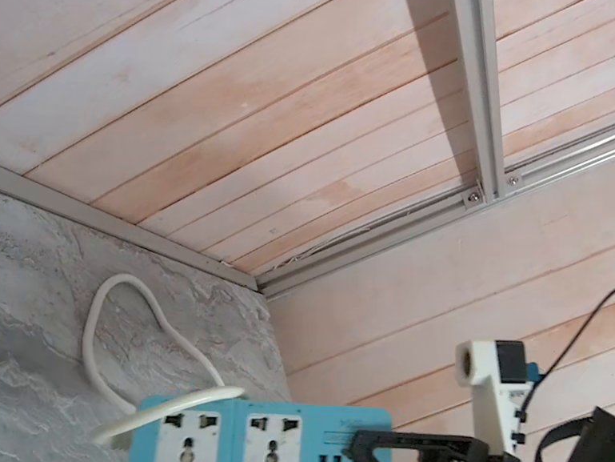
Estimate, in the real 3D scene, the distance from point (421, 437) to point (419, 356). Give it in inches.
17 inches
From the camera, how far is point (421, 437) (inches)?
13 inches
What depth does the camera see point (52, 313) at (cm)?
44 centimeters
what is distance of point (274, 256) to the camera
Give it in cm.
80 centimeters
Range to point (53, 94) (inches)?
17 inches
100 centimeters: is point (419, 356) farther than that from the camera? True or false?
False
